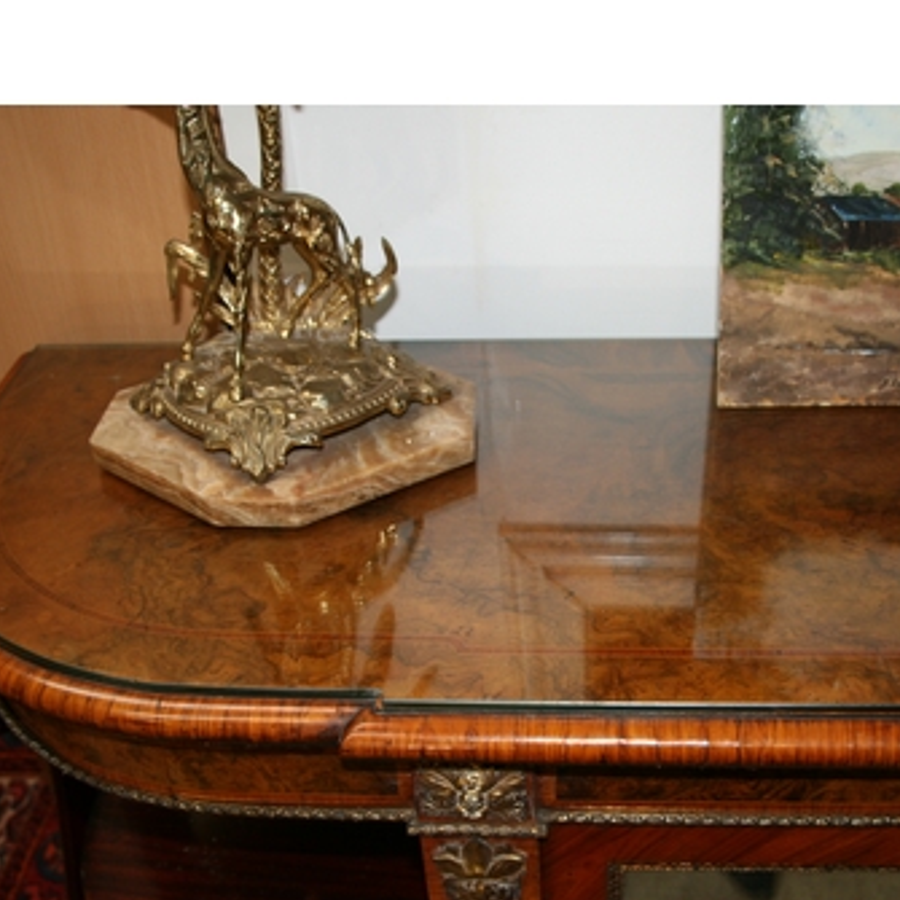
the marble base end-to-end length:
215 millimetres.
